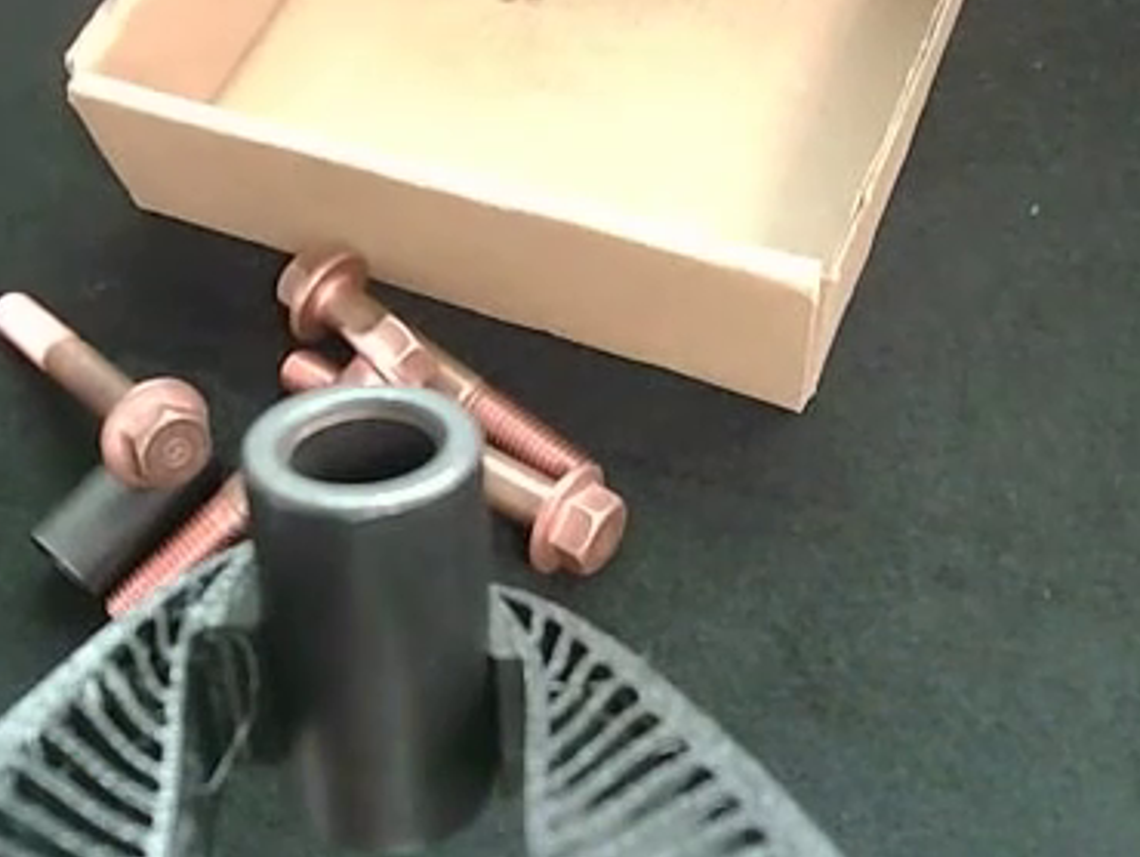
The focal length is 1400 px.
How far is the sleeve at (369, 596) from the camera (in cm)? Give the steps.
Physical size ≈ 4.2 cm
Endpoints: (360, 385), (380, 853)
Apparent size = √((380 − 360)² + (853 − 385)²) = 468 px
Depth = focal length × physical size ÷ apparent size = 1400 × 4.2 ÷ 468 = 12.6 cm
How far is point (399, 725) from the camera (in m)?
0.119
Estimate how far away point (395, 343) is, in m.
0.274
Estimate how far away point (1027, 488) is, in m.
0.255
